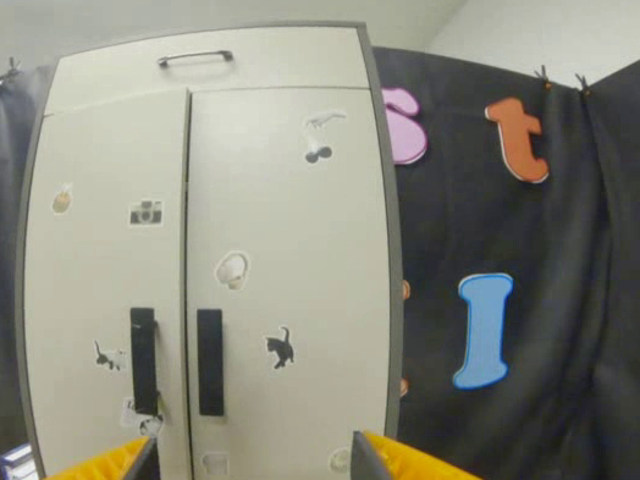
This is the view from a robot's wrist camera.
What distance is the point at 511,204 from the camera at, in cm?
93.4 cm from the camera.

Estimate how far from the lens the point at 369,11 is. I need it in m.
About 2.001 m from the camera.

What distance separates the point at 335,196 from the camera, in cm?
It's 49.3 cm away.

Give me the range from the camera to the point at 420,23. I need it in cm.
Somewhere near 211.3 cm.

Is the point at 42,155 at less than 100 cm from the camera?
yes

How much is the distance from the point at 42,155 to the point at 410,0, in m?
About 2.288 m, straight-line.

